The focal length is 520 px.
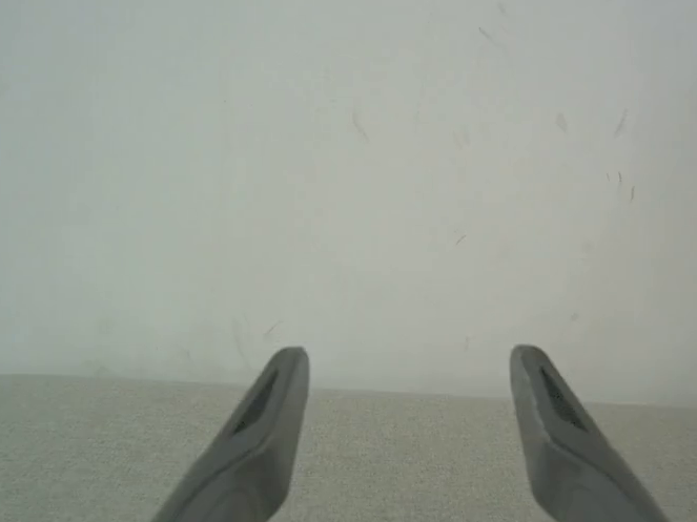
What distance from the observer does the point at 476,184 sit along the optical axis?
21.49 inches

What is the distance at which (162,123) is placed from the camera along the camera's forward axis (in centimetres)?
54.7

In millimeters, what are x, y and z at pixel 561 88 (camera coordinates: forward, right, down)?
(507, 214, -175)

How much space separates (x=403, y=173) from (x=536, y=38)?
0.186m

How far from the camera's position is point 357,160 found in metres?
0.546

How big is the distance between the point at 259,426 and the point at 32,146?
22.85 inches

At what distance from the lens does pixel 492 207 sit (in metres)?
0.553

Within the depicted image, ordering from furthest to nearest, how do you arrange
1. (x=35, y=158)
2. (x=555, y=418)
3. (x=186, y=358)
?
(x=186, y=358) → (x=35, y=158) → (x=555, y=418)

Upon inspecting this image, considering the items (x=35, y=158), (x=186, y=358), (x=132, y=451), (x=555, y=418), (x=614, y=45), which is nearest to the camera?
(x=555, y=418)

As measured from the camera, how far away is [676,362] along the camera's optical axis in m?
0.609

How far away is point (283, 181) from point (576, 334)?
38.7 centimetres

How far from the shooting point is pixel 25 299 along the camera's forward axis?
624 millimetres

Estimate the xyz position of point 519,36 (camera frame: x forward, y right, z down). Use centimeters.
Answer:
(49.4, 16.5, -22.0)

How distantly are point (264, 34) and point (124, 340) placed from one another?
37.5 centimetres

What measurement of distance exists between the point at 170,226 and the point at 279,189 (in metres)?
0.123

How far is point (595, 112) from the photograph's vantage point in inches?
20.16

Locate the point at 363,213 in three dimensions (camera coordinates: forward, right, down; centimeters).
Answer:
(56.5, 1.6, -5.1)

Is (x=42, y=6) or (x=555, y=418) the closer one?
(x=555, y=418)

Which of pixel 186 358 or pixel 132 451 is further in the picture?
pixel 186 358

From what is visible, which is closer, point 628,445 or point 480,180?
point 628,445

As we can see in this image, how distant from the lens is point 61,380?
50.6cm

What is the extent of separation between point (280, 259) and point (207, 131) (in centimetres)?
14.8

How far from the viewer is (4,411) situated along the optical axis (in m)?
0.450
